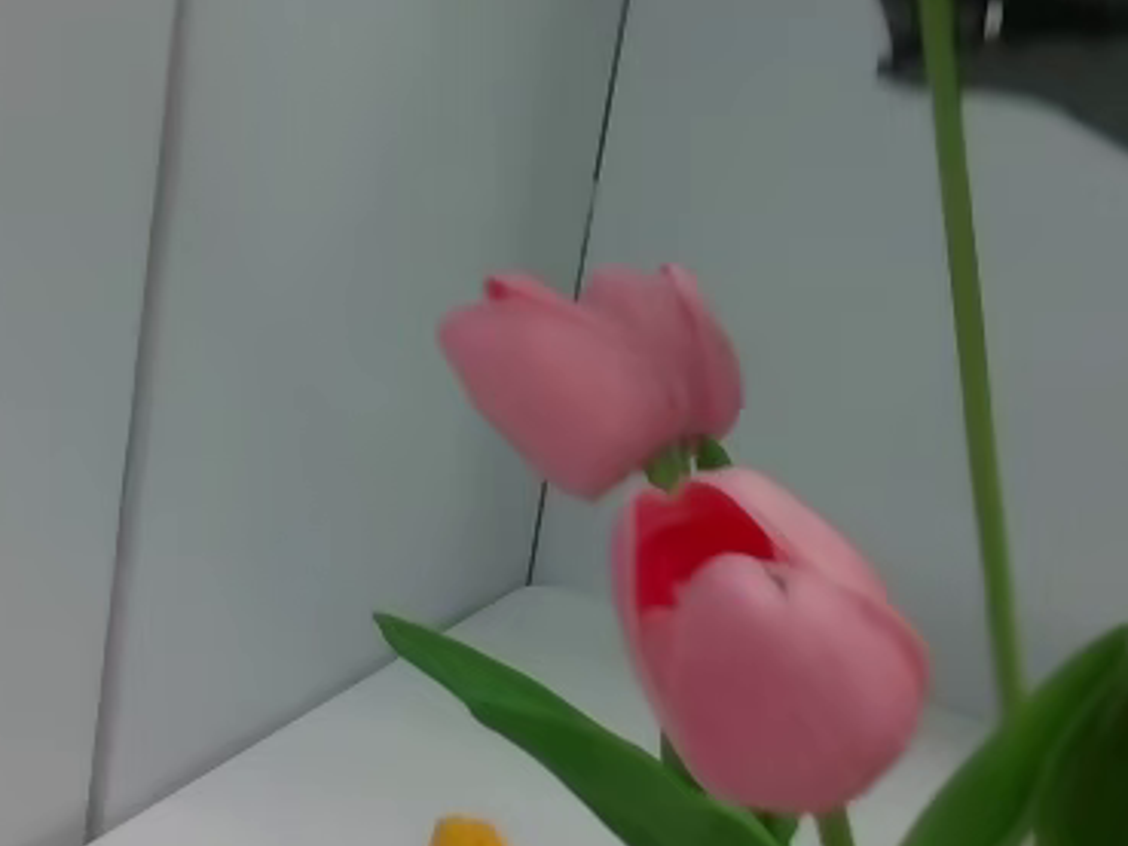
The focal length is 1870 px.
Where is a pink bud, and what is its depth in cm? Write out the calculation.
Location: (781, 667)
Opposite edges: (662, 496), (864, 791)
Span in the image = sqrt((864 - 662)**2 + (791 - 496)**2) = 358 px
Actual span ~ 4.3 cm
Depth = focal length * actual span / span in the image = 1870 * 4.3 / 358 = 22.5 cm
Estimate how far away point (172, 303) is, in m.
0.716
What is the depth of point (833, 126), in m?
1.003
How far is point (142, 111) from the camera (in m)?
0.674
